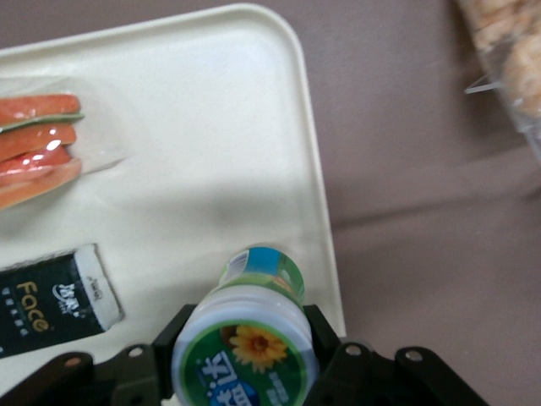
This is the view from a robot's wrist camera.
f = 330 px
Seen from the camera, the spot at (434, 288) lies at a depth of 22.5 cm.
Seen from the camera, the tray seen at (212, 152) lies at a depth of 20.5 cm.
Seen from the camera, the green gum seen at (246, 342) lies at a depth of 11.4 cm.
Seen from the camera, the spot at (210, 313) lies at a depth of 11.6 cm.
Seen from the camera, the spot at (12, 144) lies at a depth of 16.3 cm.
